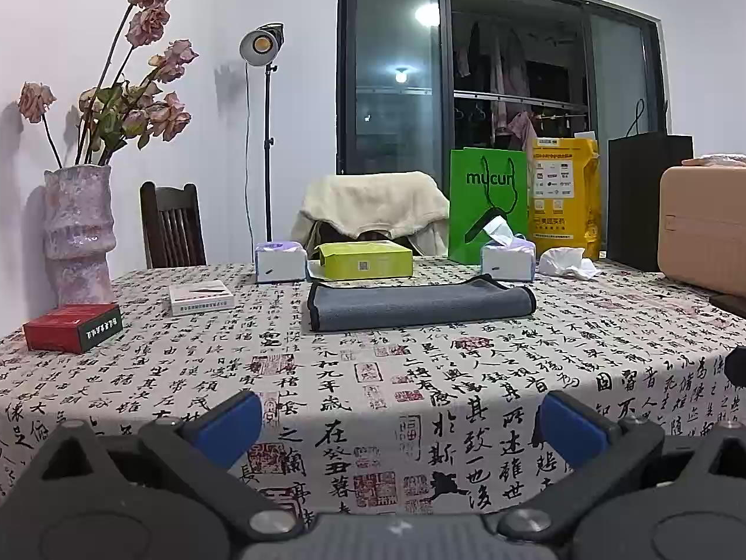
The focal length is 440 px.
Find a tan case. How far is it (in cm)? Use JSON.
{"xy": [731, 228], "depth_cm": 60.1}
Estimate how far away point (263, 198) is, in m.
2.054
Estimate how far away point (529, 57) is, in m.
3.561
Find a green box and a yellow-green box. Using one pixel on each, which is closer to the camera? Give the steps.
Green box: at (487, 177), depth ≈ 97.8 cm
Yellow-green box: at (367, 259), depth ≈ 83.3 cm
Depths: 83.3 < 97.8
Answer: yellow-green box
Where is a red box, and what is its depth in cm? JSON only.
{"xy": [74, 328], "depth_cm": 40.3}
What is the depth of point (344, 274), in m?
0.829
